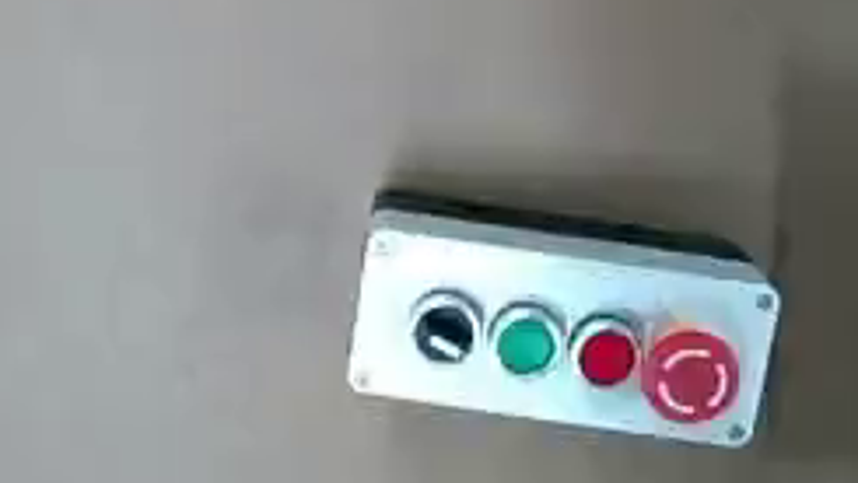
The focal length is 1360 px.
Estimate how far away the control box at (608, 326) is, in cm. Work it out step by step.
Actual size ≈ 16.8 cm
Edge pixels: (361, 291), (767, 349)
Size in pixels = √((767 - 361)² + (349 - 291)²) = 410 px
Distance = focal length · actual size / size in pixels = 1360 · 16.8 / 410 = 55.7 cm
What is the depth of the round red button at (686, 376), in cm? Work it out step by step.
Actual size ≈ 3.7 cm
Edge pixels: (642, 376), (737, 376)
Size in pixels = 737 - 642 = 95 px
Distance = focal length · actual size / size in pixels = 1360 · 3.7 / 95 = 53.0 cm
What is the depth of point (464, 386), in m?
0.557
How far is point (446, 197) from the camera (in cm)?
61.8
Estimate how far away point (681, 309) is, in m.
0.555
